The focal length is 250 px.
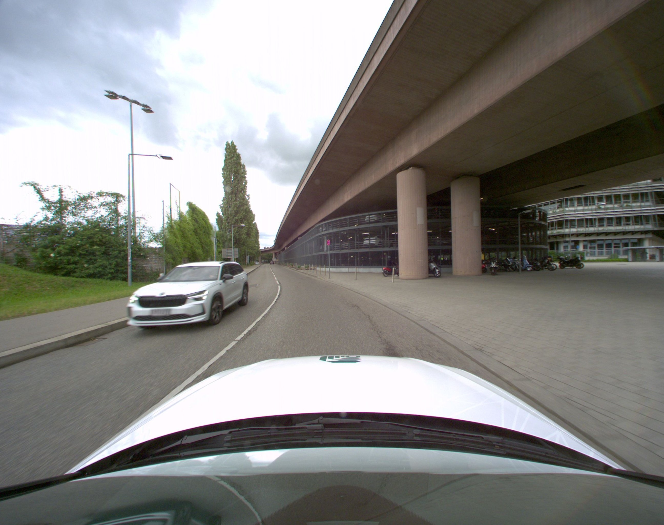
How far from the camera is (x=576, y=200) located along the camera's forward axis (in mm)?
49434

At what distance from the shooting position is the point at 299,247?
56.2 metres

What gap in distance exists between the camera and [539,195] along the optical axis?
1013 inches

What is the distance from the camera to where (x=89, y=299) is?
977 cm

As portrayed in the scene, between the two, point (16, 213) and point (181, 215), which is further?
point (181, 215)

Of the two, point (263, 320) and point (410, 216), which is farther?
point (410, 216)

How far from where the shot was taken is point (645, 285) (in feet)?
30.0

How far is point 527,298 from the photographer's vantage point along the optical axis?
7.69 meters

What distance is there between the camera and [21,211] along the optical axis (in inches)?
552

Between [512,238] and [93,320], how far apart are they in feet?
98.2

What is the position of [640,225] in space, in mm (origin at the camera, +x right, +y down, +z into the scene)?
(57360, -6508, 46854)

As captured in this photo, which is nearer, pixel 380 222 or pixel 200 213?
pixel 380 222

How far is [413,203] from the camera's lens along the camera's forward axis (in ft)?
54.8

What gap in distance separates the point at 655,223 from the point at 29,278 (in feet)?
296

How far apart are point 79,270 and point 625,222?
7822 centimetres

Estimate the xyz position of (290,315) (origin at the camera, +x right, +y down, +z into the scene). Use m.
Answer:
(-1.29, 1.49, 6.91)

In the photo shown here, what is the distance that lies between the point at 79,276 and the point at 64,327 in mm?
12428

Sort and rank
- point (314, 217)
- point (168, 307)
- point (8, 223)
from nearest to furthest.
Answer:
1. point (168, 307)
2. point (8, 223)
3. point (314, 217)

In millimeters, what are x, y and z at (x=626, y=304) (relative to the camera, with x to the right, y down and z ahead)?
(7178, 1060, 6154)

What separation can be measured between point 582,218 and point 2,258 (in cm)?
7384

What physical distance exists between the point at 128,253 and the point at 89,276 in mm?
2924

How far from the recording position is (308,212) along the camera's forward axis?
44704mm

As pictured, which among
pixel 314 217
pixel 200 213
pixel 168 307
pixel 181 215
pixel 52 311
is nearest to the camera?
pixel 168 307
